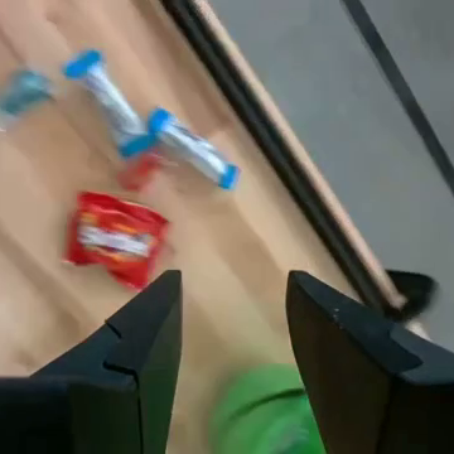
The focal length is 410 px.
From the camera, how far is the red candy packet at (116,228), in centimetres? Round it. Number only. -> 34
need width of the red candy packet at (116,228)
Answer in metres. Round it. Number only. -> 0.08
